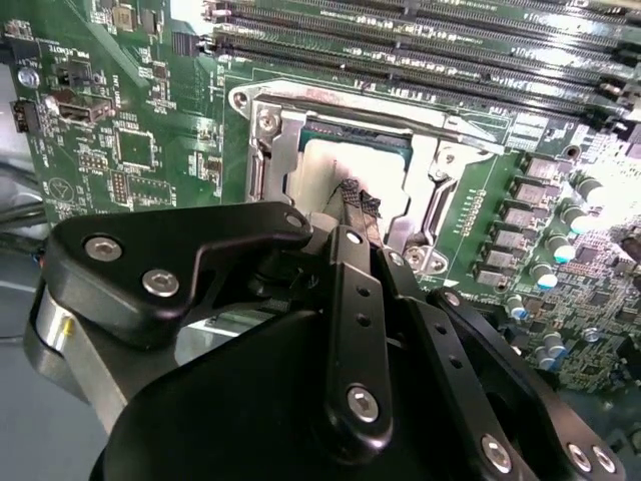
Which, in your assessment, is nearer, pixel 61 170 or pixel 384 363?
pixel 384 363

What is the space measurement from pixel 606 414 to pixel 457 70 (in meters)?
0.194

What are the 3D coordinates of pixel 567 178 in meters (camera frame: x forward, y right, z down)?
(0.152, 0.096, -0.023)

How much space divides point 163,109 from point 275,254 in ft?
0.294

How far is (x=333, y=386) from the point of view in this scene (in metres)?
0.063

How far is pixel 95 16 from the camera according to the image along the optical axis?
0.470 feet

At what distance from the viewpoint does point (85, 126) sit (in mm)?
167

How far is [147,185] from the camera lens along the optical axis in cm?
17.8

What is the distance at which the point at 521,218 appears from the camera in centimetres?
15.5

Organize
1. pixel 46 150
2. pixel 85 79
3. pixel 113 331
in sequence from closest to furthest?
pixel 113 331 → pixel 85 79 → pixel 46 150

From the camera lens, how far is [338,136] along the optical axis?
0.489ft

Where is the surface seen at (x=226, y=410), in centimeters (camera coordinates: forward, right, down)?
(6.1, -1.4, 2.6)

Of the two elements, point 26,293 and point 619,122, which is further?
point 26,293

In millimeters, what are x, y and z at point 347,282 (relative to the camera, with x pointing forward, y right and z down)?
(93, 7, 10)

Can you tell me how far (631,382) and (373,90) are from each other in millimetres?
193

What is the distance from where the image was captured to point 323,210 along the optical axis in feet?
0.550

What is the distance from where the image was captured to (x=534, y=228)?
0.164 meters

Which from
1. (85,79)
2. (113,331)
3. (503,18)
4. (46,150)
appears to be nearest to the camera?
(113,331)

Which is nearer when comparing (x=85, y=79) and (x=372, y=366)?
(x=372, y=366)

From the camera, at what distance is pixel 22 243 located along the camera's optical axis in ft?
0.746

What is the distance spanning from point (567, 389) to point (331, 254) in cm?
18.1

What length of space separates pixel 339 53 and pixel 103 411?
12.5 centimetres

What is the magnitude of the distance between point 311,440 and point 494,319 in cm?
14.6
